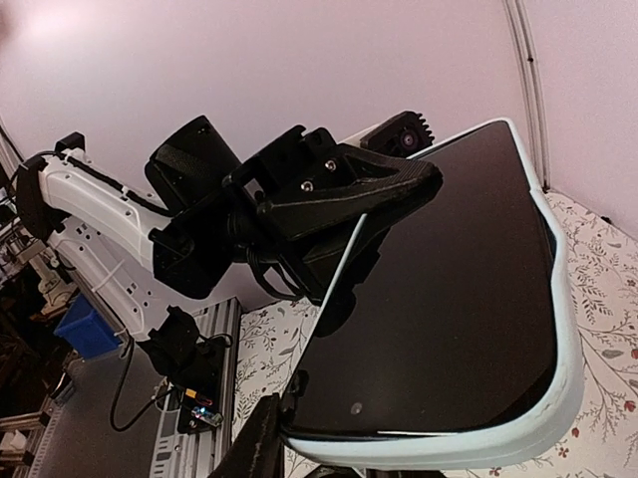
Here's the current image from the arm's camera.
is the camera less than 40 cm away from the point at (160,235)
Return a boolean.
true
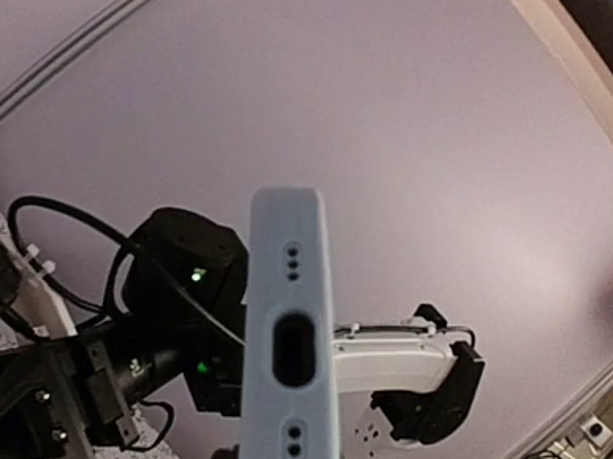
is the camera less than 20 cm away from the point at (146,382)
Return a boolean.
false
